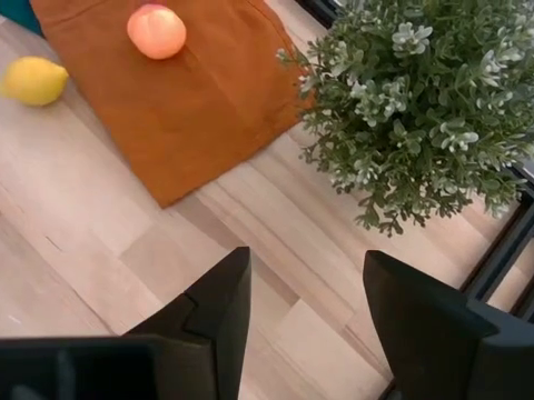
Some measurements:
wrist view, how much up or down to line the jaws with the potted plant?
About 50 millimetres up.
fingertips—the orange cloth located at (194, 109) distance?
The orange cloth located at (194, 109) is 304 millimetres away.
How far in the gripper's pointing direction does the pale reddish apple lie beyond the fingertips?
About 290 millimetres along the axis.
Measure the sideways offset of the potted plant from the jaws.
It comes to 88 millimetres to the right.
Is the gripper to the left of the pale reddish apple in the image? Answer yes or no.
no
Along the gripper's forward direction, how far do the fingertips have left to the potted plant?
Roughly 138 millimetres ahead of the tips.
